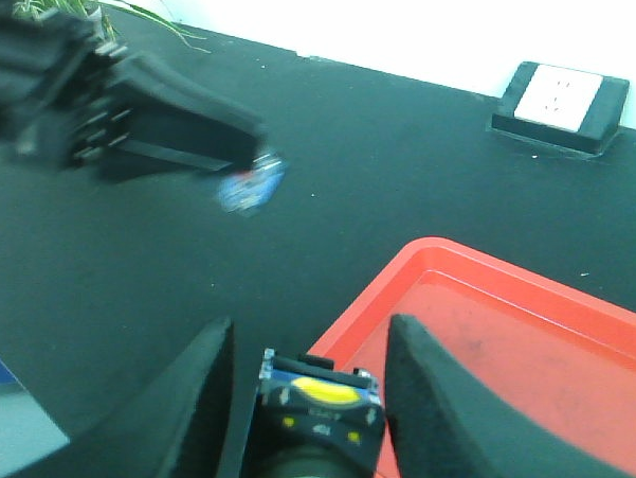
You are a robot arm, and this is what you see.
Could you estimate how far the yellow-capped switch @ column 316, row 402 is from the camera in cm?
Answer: 11.1
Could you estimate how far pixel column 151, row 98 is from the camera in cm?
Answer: 21.9
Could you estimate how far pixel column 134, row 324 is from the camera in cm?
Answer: 57.0
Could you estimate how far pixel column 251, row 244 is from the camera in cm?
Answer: 64.5
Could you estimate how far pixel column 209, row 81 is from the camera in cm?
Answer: 101.5
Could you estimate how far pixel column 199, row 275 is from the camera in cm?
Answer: 61.5
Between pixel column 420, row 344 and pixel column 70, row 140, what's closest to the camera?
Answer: pixel column 420, row 344
